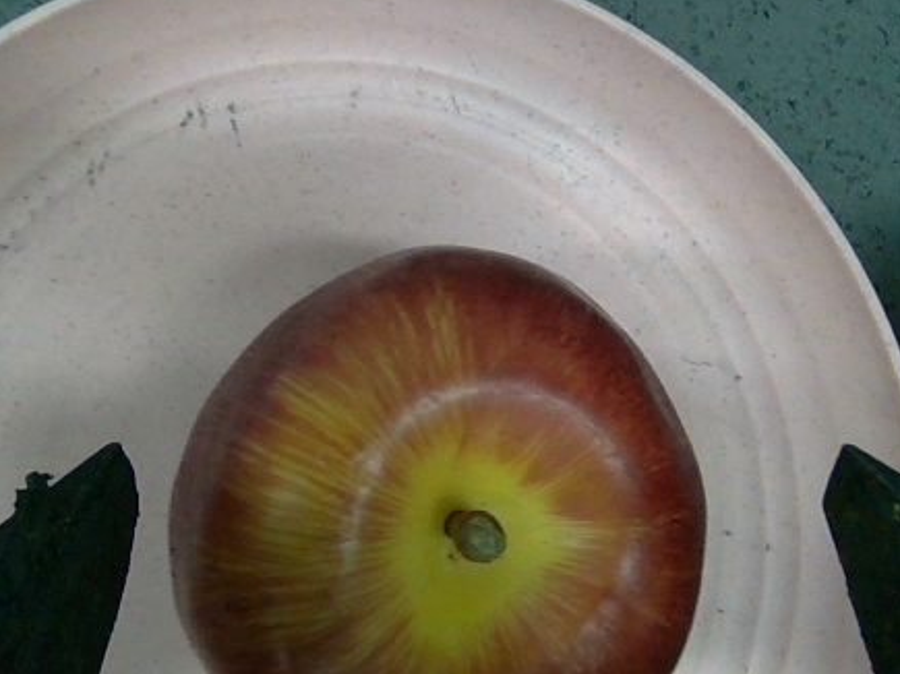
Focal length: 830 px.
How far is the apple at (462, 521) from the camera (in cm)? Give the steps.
Real span ≈ 6.8 cm
Edge pixels: (210, 669), (667, 401)
Apparent span = √((667 - 210)² + (669 - 401)²) = 530 px
Depth = focal length × real span / apparent span = 830 × 6.8 / 530 = 10.6 cm
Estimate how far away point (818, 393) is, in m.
0.178
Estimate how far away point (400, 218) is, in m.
0.181
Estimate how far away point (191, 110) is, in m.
0.172
